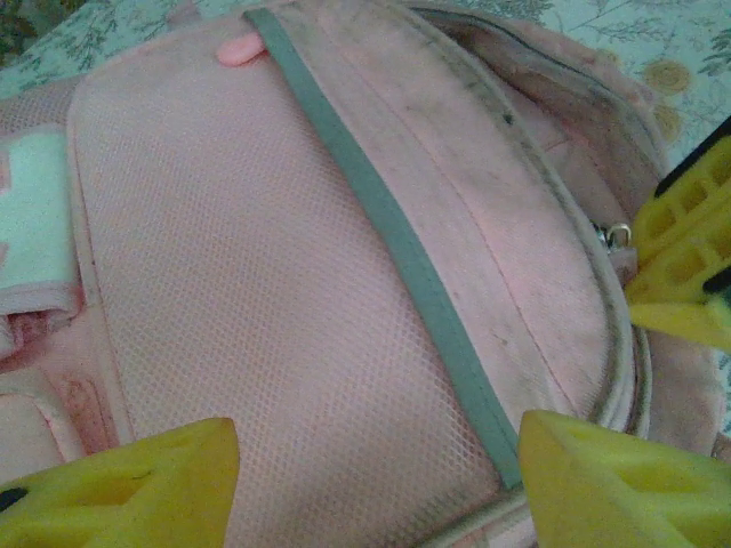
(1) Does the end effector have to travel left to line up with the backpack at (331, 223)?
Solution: Yes
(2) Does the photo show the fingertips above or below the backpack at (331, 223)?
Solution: Below
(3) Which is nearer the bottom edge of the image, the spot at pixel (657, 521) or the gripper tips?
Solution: The spot at pixel (657, 521)
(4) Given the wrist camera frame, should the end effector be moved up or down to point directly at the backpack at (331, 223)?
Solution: Up
